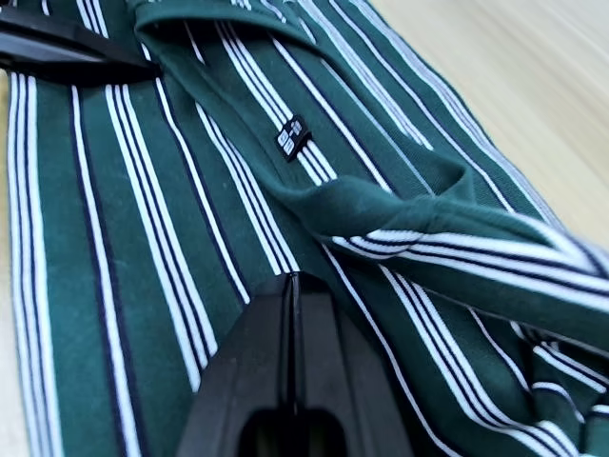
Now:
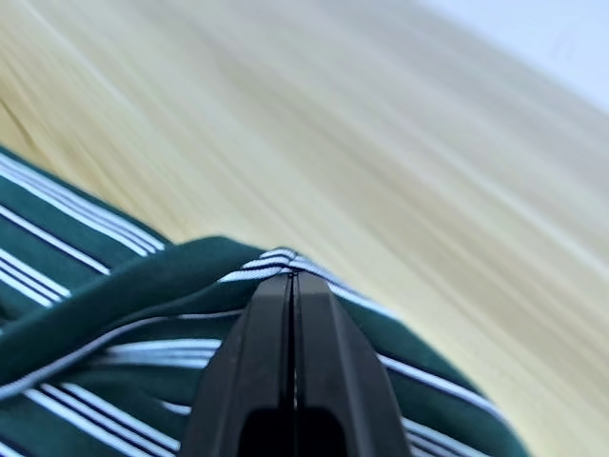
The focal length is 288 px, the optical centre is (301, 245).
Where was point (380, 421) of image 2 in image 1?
on the gripper
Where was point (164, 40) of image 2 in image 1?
out of view
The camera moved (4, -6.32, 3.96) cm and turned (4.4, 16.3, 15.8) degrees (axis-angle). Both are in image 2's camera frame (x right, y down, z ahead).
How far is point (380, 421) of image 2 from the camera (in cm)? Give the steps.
In image 1: it moves with the camera, so can't triangulate
Estimated depth: about 5.4 cm
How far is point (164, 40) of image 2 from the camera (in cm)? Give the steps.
In image 1: out of view, so can't triangulate
Estimated depth: about 23.2 cm
